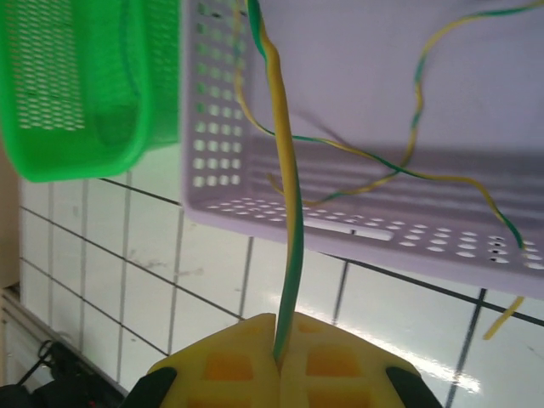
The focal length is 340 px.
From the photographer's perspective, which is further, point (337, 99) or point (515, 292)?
point (337, 99)

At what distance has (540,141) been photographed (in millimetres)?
206

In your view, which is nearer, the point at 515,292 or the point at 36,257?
the point at 515,292

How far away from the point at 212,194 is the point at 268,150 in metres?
0.07

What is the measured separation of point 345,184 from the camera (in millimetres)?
276

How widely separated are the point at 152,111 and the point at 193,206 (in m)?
0.08

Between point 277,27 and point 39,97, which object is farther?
point 39,97

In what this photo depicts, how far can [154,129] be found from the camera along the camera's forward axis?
0.27 meters

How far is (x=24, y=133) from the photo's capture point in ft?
1.30

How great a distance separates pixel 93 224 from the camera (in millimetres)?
486

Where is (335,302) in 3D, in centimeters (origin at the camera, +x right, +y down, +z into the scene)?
(5.6, 8.4, 29.6)

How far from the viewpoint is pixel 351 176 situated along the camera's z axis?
0.896ft

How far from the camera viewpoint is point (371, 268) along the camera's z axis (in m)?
0.28

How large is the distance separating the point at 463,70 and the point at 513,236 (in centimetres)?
11.5

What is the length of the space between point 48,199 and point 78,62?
0.24 m

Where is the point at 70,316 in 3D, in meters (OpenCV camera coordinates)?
(-0.333, 0.181, 0.552)

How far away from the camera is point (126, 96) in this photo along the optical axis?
410 millimetres
